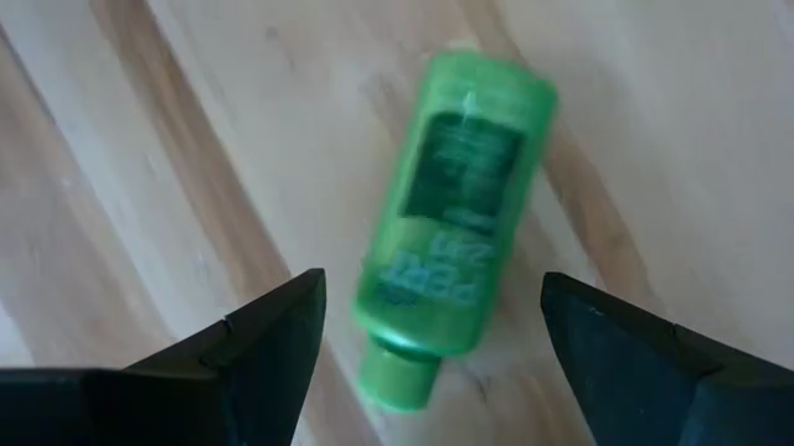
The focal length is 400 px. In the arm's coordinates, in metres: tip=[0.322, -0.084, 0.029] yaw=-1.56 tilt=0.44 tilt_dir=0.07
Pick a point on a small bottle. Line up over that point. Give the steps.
Small bottle: at (453, 212)
Where the gripper would land: (436, 296)
Gap right in the picture ≈ 0.004 m
Gap up in the picture ≈ 0.022 m
Picture right, in the arm's axes = (cos(yaw), sin(yaw)) = (cos(-1.56), sin(-1.56)) = (0.011, -1.000)
Picture up, in the arm's axes = (-sin(yaw), cos(yaw)) = (1.000, 0.011)
Move = gap right · picture right + gap up · picture up = 0.004 · (0.011, -1.000) + 0.022 · (1.000, 0.011) = (0.022, -0.004) m
Target = tip + move = (0.322, -0.084) + (0.022, -0.004) = (0.344, -0.088) m
Distance to move = √(0.022² + (-0.004)²) = 0.022 m
Lined up before the move (within 0.02 m)? 0.022 ≥ 0.02, so no
